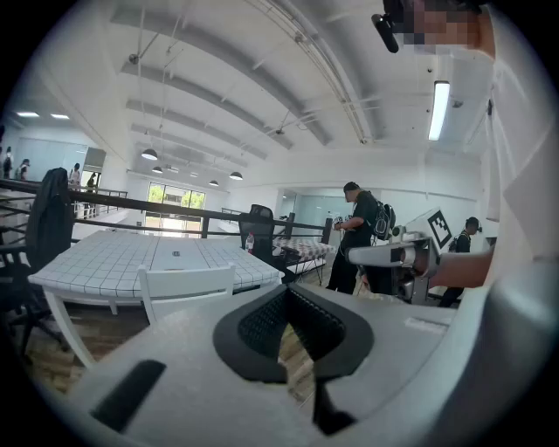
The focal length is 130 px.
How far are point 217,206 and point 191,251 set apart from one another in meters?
5.47

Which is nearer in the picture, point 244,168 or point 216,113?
point 216,113

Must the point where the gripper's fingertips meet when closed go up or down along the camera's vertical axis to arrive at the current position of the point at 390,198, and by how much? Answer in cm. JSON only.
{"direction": "up", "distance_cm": 57.3}

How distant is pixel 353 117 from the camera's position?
2061mm

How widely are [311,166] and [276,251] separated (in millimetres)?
3124

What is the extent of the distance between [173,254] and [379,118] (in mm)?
3796

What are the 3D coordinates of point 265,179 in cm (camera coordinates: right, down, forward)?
(-71.0, -166.1, 502.2)

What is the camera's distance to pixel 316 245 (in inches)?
77.59

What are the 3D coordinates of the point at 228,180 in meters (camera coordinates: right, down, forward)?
(-2.570, -1.947, 5.798)

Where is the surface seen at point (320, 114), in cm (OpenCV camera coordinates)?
(87.0, -247.1, 250.1)

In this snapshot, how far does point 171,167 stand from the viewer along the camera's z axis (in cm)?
449.4

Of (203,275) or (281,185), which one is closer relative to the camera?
(203,275)

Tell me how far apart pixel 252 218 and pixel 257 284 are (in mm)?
927

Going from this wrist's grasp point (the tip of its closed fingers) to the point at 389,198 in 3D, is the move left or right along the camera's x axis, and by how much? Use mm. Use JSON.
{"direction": "right", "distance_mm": 2380}

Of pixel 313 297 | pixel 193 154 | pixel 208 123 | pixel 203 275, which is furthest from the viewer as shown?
pixel 193 154

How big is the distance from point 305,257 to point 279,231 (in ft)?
2.67

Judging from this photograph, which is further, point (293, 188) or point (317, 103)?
point (293, 188)

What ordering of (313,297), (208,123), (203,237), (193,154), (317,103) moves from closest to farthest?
(313,297), (203,237), (317,103), (208,123), (193,154)

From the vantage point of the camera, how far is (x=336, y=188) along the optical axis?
3321mm

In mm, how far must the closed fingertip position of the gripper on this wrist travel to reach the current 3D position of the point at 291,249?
1467

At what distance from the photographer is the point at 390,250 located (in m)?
0.15

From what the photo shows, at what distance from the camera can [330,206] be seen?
12.366 ft

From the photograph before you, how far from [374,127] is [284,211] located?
3.69m

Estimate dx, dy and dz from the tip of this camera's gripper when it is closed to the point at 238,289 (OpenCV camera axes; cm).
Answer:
(-24.6, 30.5, 52.3)

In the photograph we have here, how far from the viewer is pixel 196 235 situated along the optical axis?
125.6 cm

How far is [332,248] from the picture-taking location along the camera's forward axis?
209.5 centimetres

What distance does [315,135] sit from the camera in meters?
3.11
